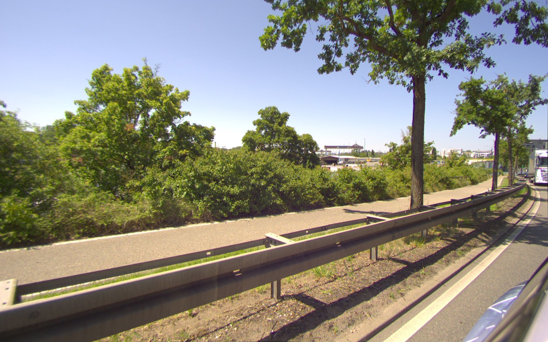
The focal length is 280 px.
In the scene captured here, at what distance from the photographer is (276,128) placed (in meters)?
15.6

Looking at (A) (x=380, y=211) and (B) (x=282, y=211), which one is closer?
(B) (x=282, y=211)

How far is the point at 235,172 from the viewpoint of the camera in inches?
295

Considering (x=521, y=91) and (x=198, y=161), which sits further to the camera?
(x=521, y=91)

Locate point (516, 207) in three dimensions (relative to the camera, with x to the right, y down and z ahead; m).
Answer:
(8.72, 1.37, 10.04)

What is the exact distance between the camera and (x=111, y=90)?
750cm

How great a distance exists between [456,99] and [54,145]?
1802cm

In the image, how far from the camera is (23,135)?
5277 millimetres

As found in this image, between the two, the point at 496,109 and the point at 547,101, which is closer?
the point at 496,109

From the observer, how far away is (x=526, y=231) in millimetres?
6931

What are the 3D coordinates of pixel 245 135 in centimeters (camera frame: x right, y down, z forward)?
(-134, -168, 1544)

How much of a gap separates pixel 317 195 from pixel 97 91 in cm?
733

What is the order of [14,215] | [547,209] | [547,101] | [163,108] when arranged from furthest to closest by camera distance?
[547,101] → [547,209] → [163,108] → [14,215]

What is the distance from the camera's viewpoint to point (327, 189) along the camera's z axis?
10.1 metres

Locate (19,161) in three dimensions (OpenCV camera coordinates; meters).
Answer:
(-4.66, -0.11, 5.26)

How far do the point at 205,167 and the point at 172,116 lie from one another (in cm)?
216

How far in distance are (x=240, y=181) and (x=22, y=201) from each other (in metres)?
4.12

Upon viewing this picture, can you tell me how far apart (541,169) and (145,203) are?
40.8 m

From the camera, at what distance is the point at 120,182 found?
22.9 feet

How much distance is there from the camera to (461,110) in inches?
605

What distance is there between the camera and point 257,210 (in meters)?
7.40

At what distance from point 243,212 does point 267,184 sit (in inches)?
44.6

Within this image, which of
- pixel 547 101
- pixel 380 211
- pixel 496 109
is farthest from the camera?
pixel 547 101
